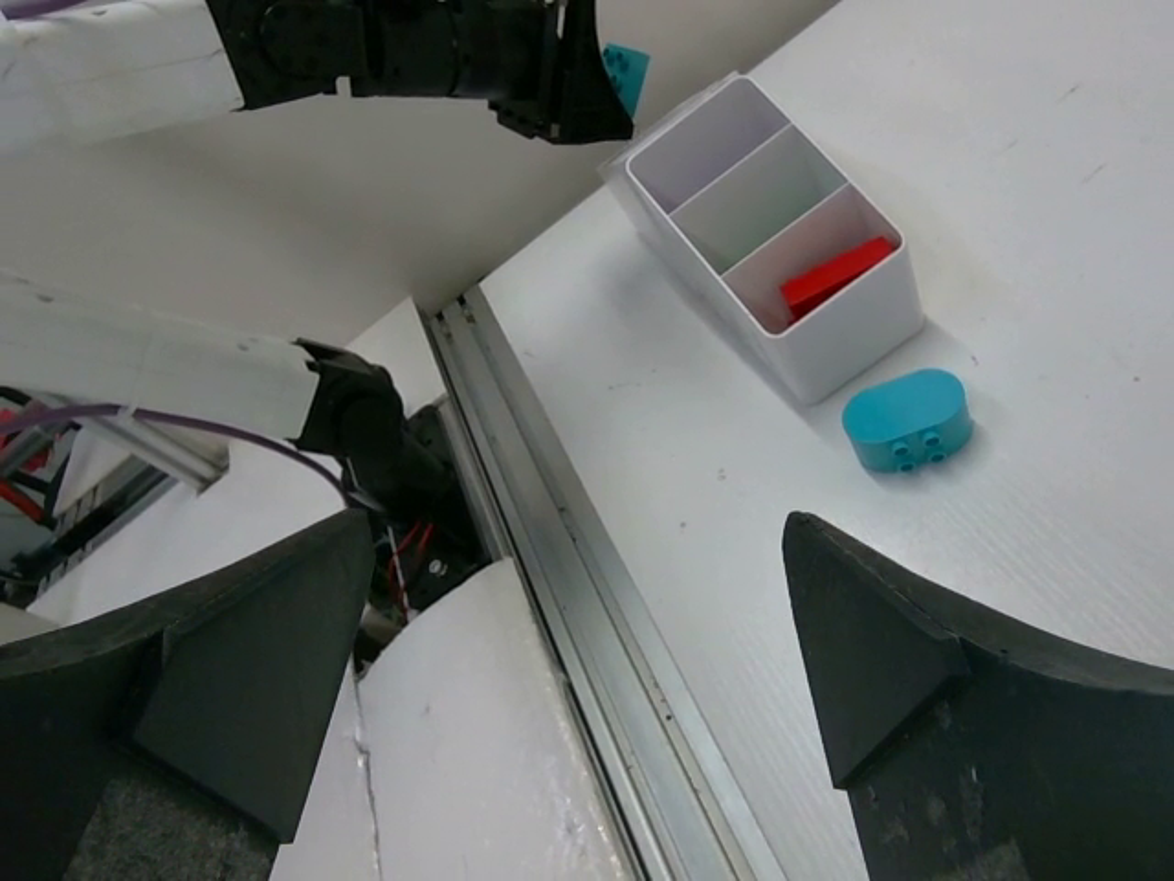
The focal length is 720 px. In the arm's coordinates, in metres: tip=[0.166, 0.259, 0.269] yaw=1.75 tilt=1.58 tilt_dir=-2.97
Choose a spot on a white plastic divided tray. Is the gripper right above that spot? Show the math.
White plastic divided tray: at (727, 188)
Spot straight below the gripper: (871, 807)
Error right in the image ≈ 0.017 m (measured in the arm's xy plane; from this camera angle, the point appears left of the landing spot)
Error up in the image ≈ 0.319 m
Image right, in the arm's axes = (cos(yaw), sin(yaw)) = (cos(1.75), sin(1.75)) = (-0.178, 0.984)
Image up, in the arm's axes = (-sin(yaw), cos(yaw)) = (-0.984, -0.178)
Move = error right × image right + error up × image up = 0.017 × (-0.178, 0.984) + 0.319 × (-0.984, -0.178) = (-0.317, -0.040) m
Target = tip + move = (0.166, 0.259) + (-0.317, -0.040) = (-0.151, 0.219) m
Length of the move = √((-0.317)² + (-0.040)²) = 0.320 m
Lined up (within 0.02 m)? 0.320 ≥ 0.02, so no
